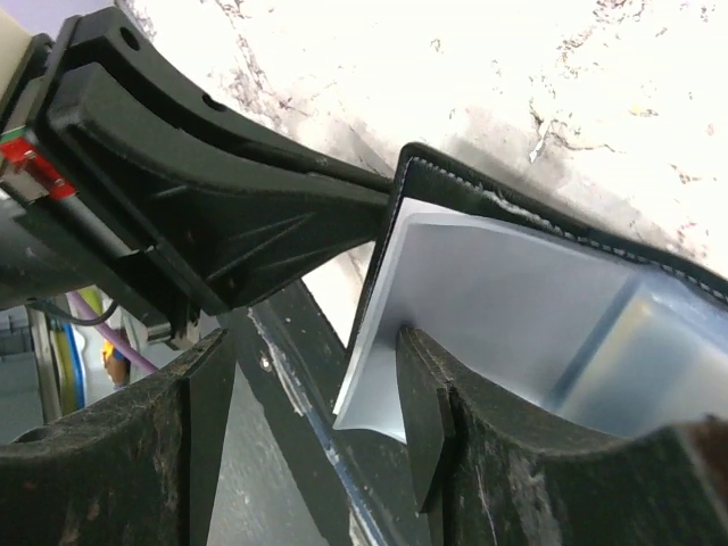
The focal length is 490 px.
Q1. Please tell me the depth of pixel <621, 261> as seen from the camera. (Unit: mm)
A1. Roughly 130 millimeters from the viewpoint.

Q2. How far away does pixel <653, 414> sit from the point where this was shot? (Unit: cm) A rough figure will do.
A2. 13 centimeters, roughly.

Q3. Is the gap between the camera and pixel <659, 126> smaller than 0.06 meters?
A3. No

